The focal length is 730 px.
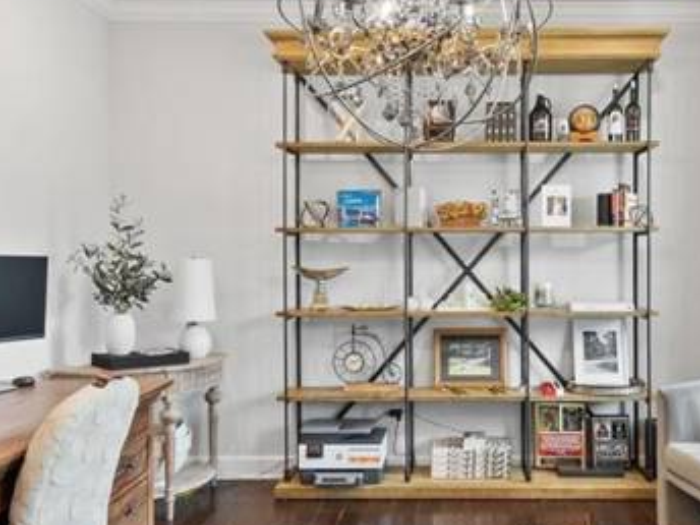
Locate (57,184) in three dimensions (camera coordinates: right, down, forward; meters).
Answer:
(-1.45, -0.41, 3.99)

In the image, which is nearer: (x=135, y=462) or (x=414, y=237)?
(x=135, y=462)

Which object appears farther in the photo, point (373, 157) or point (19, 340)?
point (373, 157)

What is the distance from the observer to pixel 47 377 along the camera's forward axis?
11.3ft

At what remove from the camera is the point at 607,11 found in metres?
4.11

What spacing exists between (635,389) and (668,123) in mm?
1610

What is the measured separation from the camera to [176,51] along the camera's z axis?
4.53 meters

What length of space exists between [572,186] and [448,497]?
1937mm

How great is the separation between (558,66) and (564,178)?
664 millimetres

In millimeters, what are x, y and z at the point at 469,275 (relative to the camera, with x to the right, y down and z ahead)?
(729, 75, 4262)

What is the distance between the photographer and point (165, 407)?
3.78m

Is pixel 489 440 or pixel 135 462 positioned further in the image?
pixel 489 440

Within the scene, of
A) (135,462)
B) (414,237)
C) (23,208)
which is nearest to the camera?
(135,462)

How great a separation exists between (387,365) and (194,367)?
111cm

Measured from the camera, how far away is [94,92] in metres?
4.40

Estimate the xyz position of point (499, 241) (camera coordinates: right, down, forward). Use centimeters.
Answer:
(92, -13, 427)

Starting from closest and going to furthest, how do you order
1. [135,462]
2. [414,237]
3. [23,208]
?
[135,462] < [23,208] < [414,237]

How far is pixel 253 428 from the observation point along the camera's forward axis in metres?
4.51

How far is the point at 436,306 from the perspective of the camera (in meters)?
4.24

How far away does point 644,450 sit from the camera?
3967mm

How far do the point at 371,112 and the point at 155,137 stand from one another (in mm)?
1291

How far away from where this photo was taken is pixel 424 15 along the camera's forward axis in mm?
1726

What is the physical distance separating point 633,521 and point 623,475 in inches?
19.4
